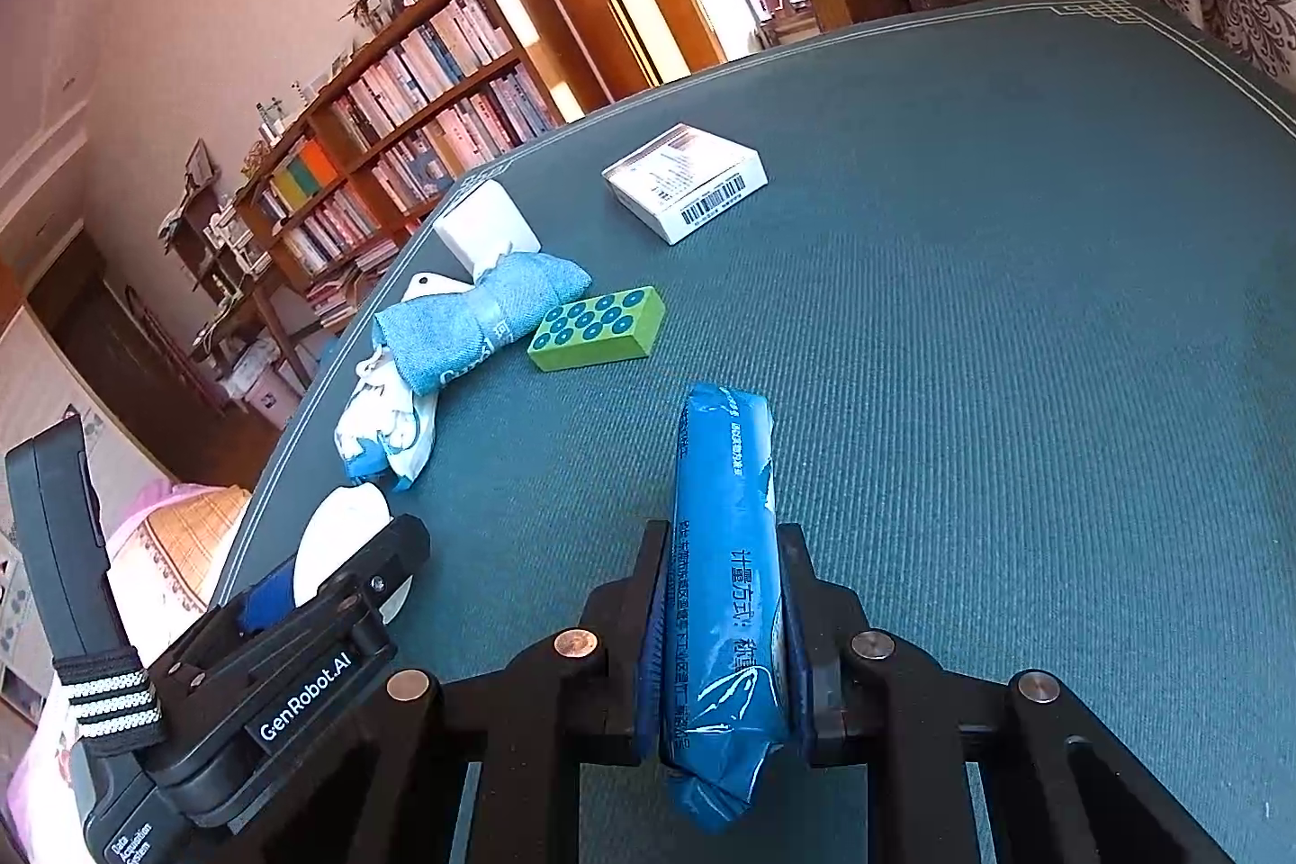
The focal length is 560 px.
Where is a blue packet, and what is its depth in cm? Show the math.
Position in the image: (723, 595)
Edges: (666, 605), (780, 607)
Size in pixels = √((780 − 666)² + (607 − 605)²) = 114 px
True size ≈ 1.9 cm
Depth = focal length × true size ÷ size in pixels = 560 × 1.9 ÷ 114 = 9.3 cm
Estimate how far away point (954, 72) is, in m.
0.290
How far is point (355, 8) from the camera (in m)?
1.054
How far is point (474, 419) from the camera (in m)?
0.252
